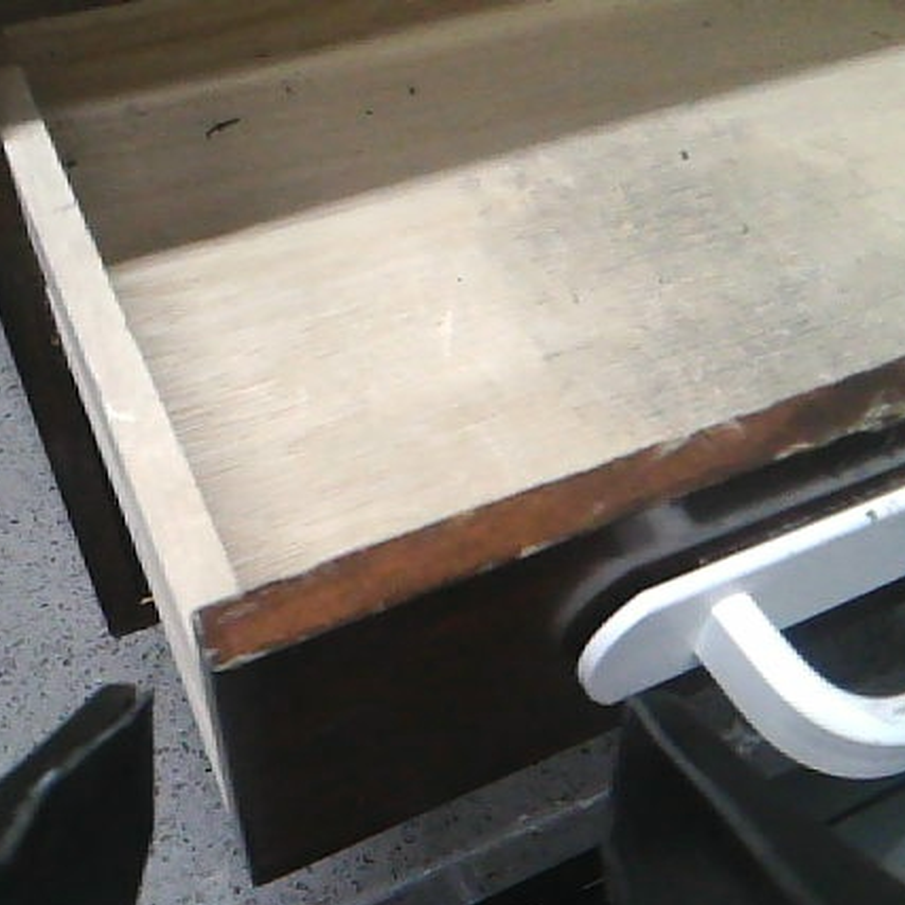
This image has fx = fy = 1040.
What lateral offset do the fingertips have to make up to be aligned with the white handle at 872,728 in inches?

right: 2.7 in

How far ahead of your fingertips is the drawer at 412,679, counting only the way the gripper faces in inches?

1.2 in

What's the along-axis gap between the gripper tips and the white handle at 872,728 in inches?

1.1 in

